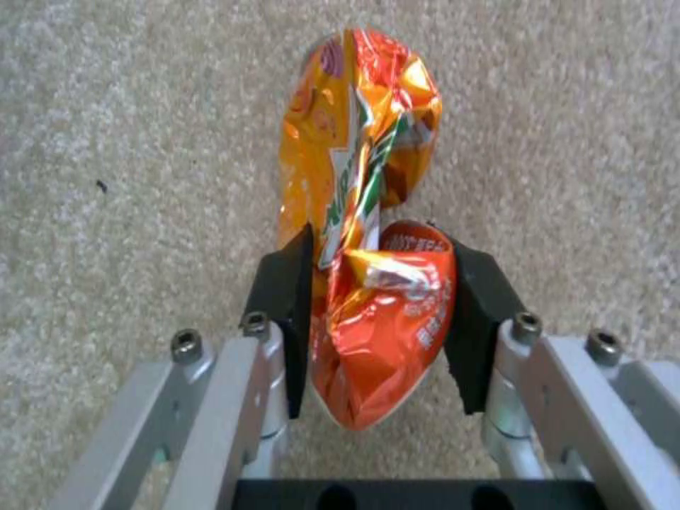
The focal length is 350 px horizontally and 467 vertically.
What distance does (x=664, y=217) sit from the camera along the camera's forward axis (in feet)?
0.45

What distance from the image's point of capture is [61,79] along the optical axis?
0.591 feet

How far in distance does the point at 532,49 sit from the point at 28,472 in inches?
10.42

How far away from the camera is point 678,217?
0.445 ft

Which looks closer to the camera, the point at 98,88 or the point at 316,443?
the point at 316,443

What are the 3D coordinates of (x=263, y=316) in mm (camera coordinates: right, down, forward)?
(-19, 13, 85)

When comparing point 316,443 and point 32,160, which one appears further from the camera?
point 32,160

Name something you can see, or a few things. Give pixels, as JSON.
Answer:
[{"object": "orange wrapper", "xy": [369, 234]}]

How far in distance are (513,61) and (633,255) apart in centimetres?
7.8

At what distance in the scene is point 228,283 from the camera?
152 mm

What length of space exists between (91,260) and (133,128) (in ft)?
0.17

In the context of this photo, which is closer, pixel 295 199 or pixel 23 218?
pixel 295 199

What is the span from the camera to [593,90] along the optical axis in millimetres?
148

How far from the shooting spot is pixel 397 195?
125mm

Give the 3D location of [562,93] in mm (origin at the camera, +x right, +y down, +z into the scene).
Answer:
(97, -51, 149)

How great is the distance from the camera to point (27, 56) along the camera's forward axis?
18.5 centimetres

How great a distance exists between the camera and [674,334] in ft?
0.42

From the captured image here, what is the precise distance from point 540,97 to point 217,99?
0.492 ft
